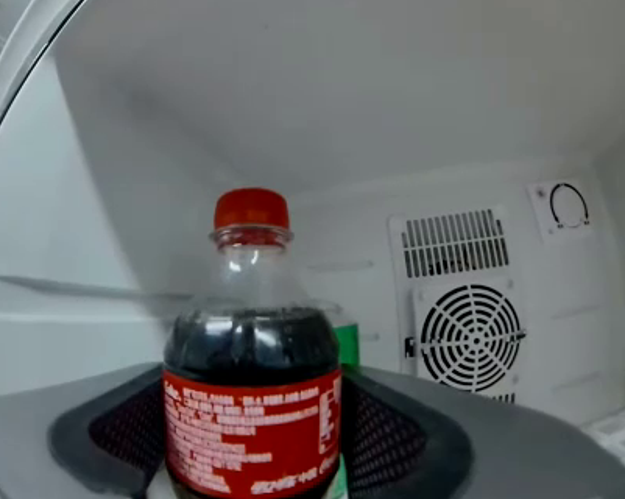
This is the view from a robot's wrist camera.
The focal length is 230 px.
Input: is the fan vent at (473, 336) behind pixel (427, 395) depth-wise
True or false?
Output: true
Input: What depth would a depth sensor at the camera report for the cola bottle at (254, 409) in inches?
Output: 1.9
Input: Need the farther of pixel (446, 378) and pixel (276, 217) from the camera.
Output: pixel (446, 378)
